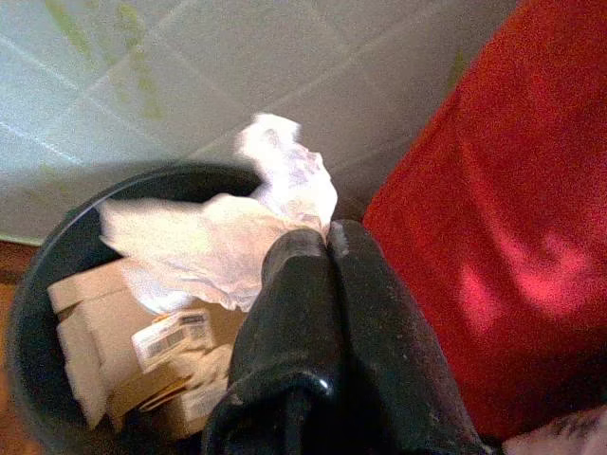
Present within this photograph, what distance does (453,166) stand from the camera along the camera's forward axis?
0.750 ft

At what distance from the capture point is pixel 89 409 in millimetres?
357

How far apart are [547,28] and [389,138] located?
216mm

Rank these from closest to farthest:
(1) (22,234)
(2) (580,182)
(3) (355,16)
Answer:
(2) (580,182), (3) (355,16), (1) (22,234)

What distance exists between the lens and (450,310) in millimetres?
305

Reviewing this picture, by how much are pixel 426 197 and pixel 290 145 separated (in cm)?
16.3

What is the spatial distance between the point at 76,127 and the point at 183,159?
10.8 cm

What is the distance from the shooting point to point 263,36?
0.952ft

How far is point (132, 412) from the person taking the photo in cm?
40.0

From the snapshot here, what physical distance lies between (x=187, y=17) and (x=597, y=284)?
32.9 cm

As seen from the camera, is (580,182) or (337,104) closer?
(580,182)

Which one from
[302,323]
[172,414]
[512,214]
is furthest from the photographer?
[172,414]

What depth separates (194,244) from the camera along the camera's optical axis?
0.12 m

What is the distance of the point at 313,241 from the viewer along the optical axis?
0.287ft

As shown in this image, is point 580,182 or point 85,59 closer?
point 580,182

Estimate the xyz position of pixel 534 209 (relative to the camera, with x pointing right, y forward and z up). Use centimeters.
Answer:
(12.6, 20.3, 0.8)

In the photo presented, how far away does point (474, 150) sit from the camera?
8.34 inches

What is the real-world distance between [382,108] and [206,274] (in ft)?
0.91

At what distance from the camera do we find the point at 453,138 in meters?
0.22

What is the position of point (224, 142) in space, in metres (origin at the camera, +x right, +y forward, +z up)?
(-0.079, 0.396, 0.085)

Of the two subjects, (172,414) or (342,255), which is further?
(172,414)

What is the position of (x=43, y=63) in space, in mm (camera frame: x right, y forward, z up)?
(-216, 321, 137)

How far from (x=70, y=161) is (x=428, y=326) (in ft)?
1.57
